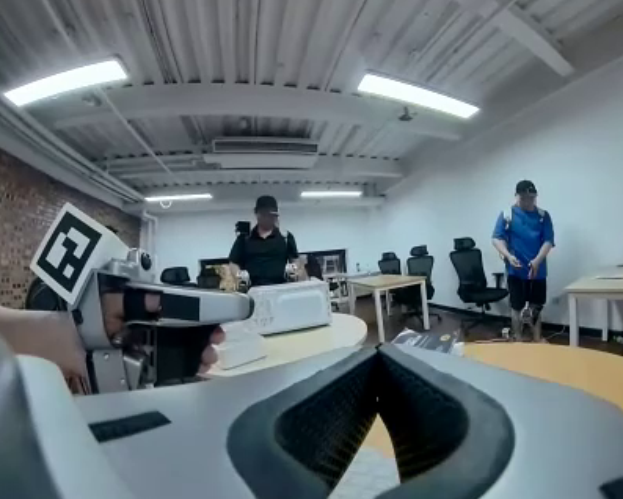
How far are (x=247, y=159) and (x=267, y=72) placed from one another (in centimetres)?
131.3

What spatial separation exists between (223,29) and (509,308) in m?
4.18

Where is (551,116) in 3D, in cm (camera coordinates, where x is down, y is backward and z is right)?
(-138.2, -140.2, 239.3)

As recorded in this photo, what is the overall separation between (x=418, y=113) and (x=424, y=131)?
0.25 meters

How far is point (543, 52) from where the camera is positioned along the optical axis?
0.96m

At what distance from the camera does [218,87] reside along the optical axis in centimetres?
215.9

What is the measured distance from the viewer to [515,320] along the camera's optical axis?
5.474ft

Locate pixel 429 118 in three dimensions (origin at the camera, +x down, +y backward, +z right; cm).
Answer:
(-173.9, -256.4, 147.0)

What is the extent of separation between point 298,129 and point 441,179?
7.812 feet

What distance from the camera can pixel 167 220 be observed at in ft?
16.66

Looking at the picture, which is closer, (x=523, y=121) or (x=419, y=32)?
(x=419, y=32)

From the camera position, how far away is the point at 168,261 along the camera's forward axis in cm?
506.6

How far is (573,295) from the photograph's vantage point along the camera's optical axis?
93.9 centimetres

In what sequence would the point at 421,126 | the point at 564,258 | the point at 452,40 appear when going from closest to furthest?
the point at 452,40 → the point at 564,258 → the point at 421,126

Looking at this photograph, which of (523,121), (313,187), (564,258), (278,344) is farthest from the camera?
(313,187)

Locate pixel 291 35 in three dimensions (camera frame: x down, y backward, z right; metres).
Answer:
(-1.782, -1.614, -0.288)

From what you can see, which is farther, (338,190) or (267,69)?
(338,190)

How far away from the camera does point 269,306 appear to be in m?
1.33

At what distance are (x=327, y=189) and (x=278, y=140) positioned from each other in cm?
221.7

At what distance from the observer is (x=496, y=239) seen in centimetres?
169.5

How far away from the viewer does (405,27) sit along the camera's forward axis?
1.39 meters

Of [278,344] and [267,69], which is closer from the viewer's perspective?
[278,344]

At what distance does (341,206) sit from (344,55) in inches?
145.85
